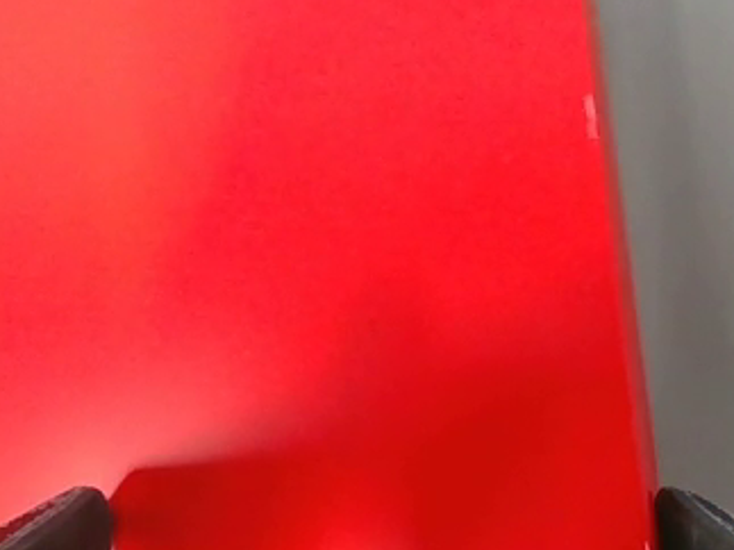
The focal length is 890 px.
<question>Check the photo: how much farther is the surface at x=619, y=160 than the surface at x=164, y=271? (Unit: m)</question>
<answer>0.045 metres</answer>
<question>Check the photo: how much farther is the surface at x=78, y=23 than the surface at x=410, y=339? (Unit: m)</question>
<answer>0.023 metres</answer>
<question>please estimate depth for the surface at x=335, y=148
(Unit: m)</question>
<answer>0.138 metres</answer>
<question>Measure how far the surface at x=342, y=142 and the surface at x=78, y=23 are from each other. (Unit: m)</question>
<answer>0.051 metres</answer>
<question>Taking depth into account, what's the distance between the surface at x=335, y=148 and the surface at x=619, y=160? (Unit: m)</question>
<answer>0.079 metres</answer>
